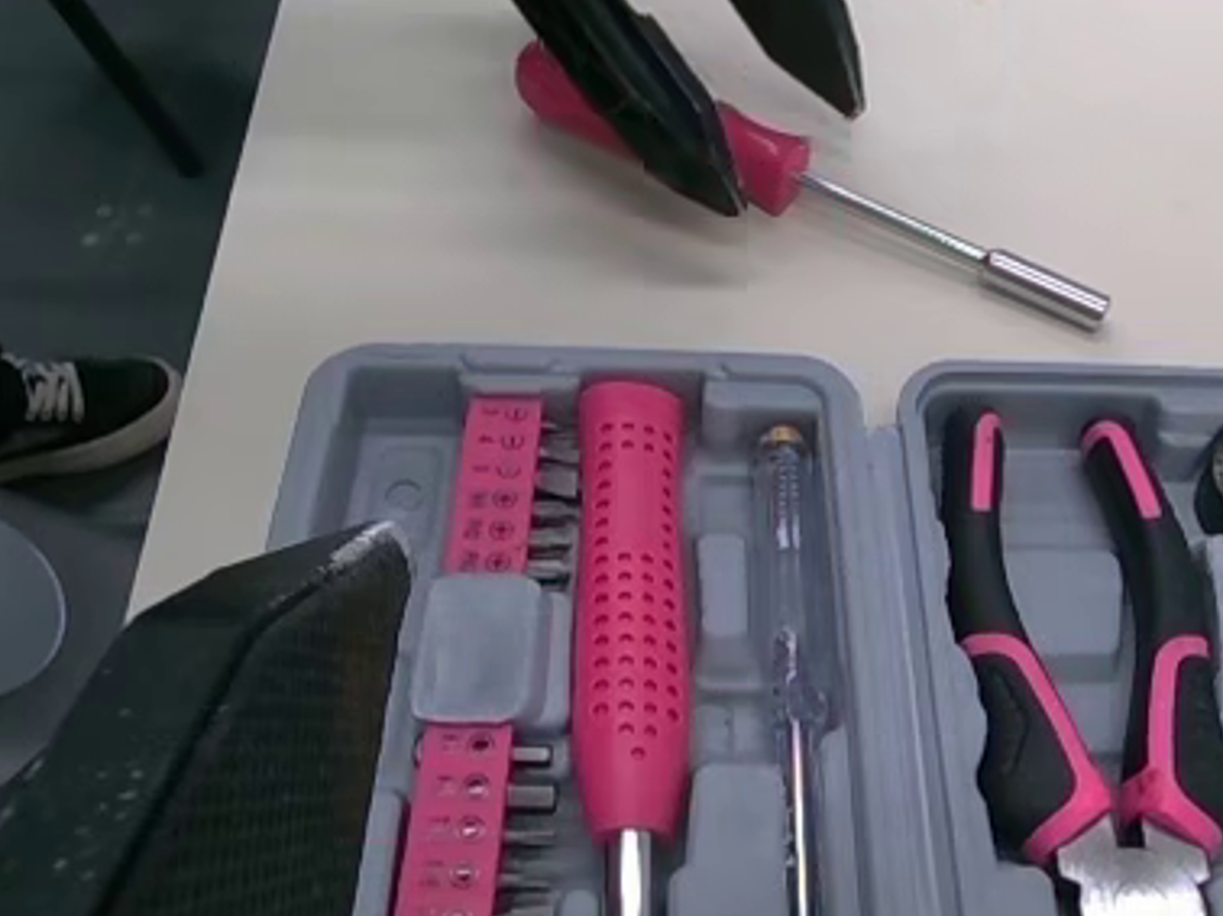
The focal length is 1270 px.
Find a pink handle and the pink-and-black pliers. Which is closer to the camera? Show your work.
Pink handle: pixel (629, 574), depth ≈ 24.9 cm
Pink-and-black pliers: pixel (1130, 849), depth ≈ 22.4 cm
Depths: 22.4 < 24.9
Closer: pink-and-black pliers
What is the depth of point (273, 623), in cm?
7.4
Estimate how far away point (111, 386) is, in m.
1.19
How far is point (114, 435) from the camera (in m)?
1.18
